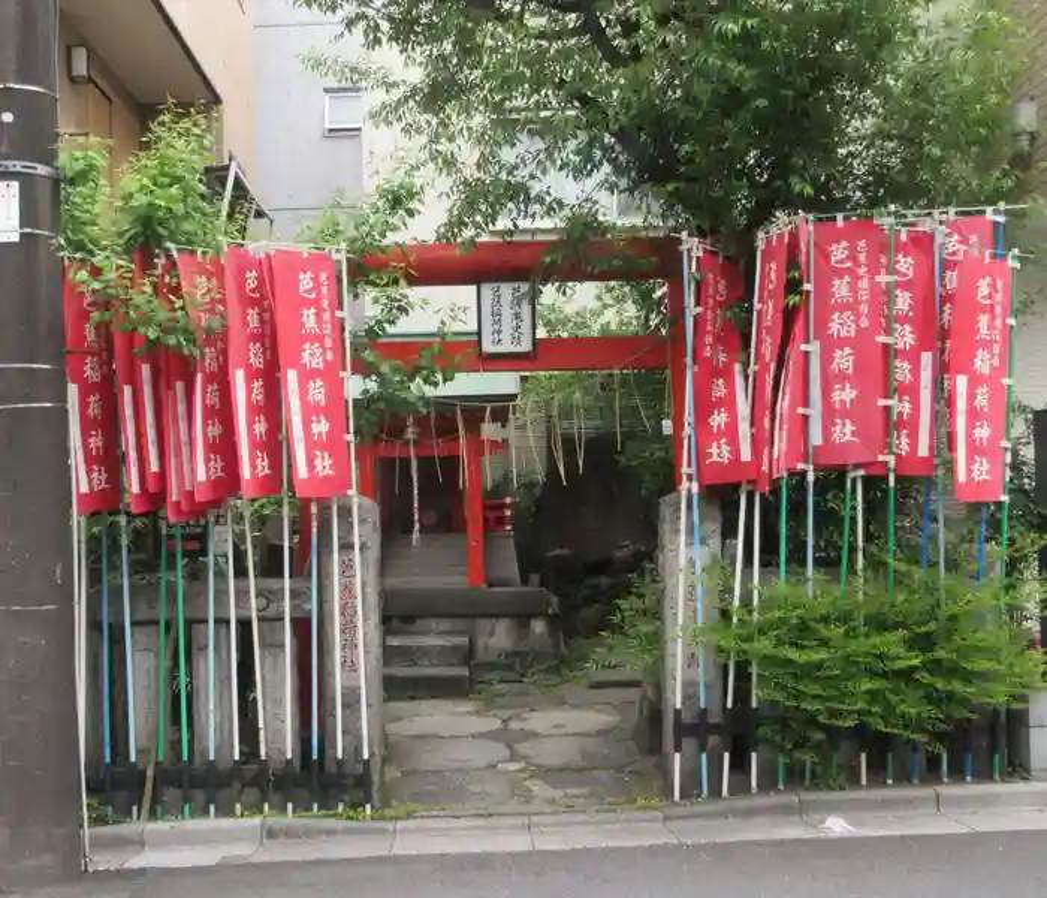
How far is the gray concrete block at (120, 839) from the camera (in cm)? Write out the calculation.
Edge pixels: (89, 838), (143, 836)
Actual size ≈ 31.5 cm
Apparent size = √((143 − 89)² + (838 − 836)²) = 54 px
Focal length ≈ 980 px
Depth = focal length × actual size ÷ apparent size = 980 × 31.5 ÷ 54 = 571.7 cm
